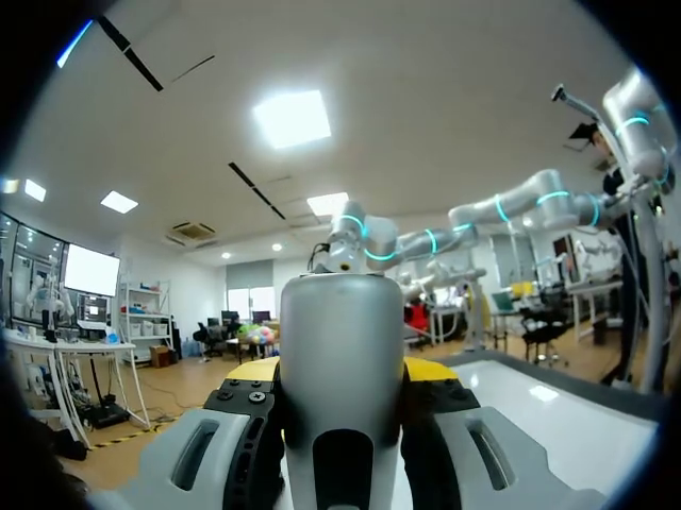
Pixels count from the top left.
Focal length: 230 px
Please give distance of point column 168, row 353 from point column 479, row 181. [centimeters] No need to be exact. Spell it out.
Answer:
six hundred twenty-one centimetres
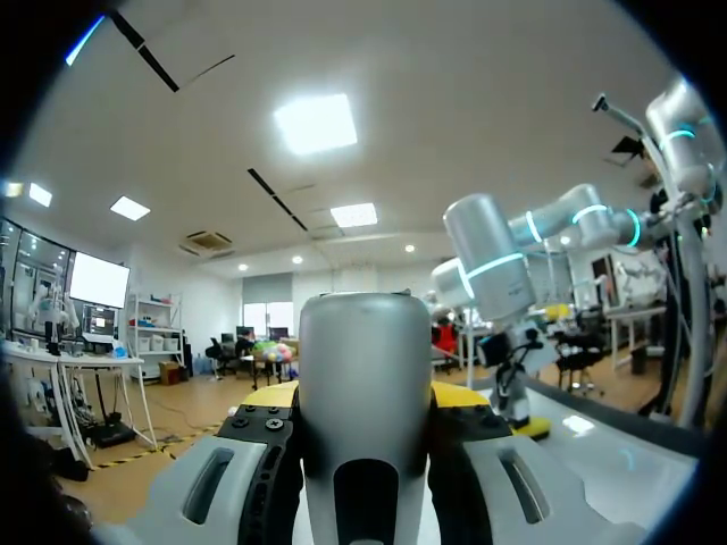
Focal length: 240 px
Please give distance of point column 477, row 111 from point column 446, row 344. [centimeters] No need to be exact. Spell it out.
Answer:
three hundred eighty-five centimetres
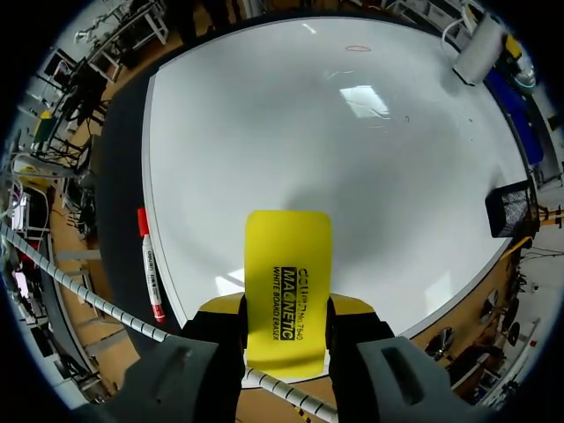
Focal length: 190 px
Please give distance of point column 335, row 122 from point column 335, row 290. [centimeters] No need to be exact. Spell it out.
Answer:
eighteen centimetres
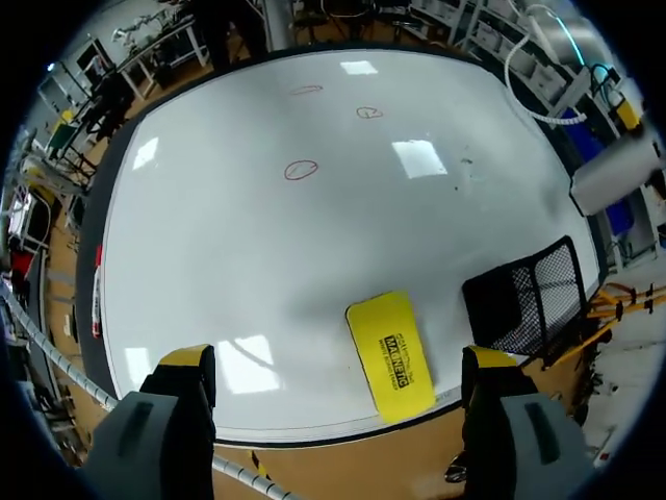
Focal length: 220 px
Please give distance of point column 389, row 205 from point column 202, row 330. [centimeters] No need to be exact. Spell it out.
Answer:
twenty-three centimetres
